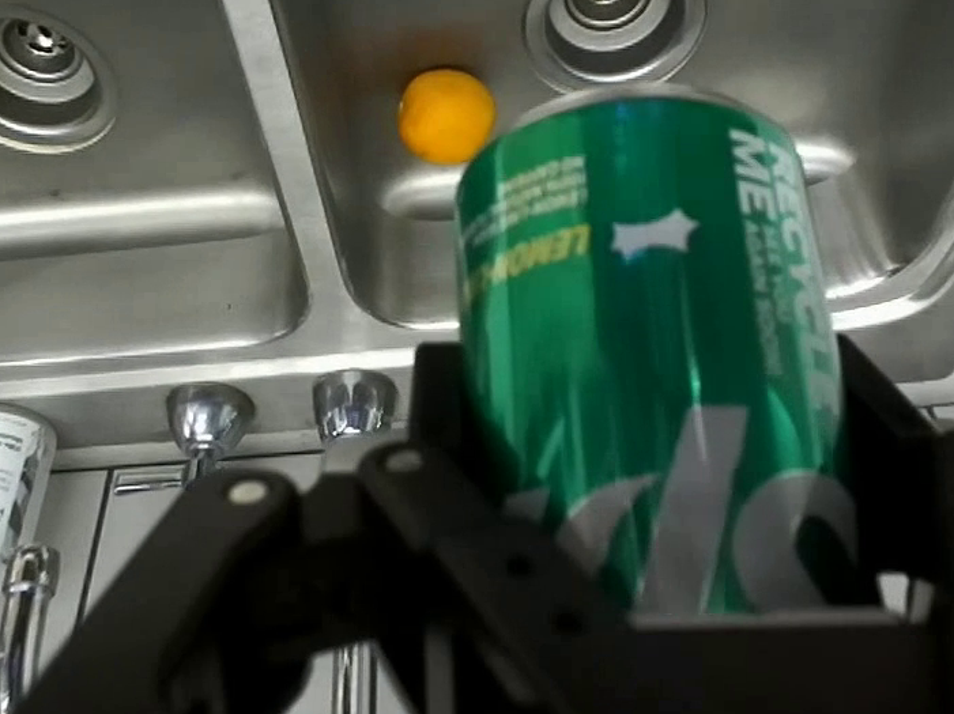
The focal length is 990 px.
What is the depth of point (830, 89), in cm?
64.9
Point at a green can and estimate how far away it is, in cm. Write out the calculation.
Pixel: (643, 306)
Opposite edges: (468, 374), (833, 333)
Apparent span = sqrt((833 - 468)^2 + (374 - 333)^2) = 367 px
Physical span ≈ 5.2 cm
Depth = focal length * physical span / apparent span = 990 * 5.2 / 367 = 14.0 cm
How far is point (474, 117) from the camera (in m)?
0.62
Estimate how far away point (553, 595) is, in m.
0.09
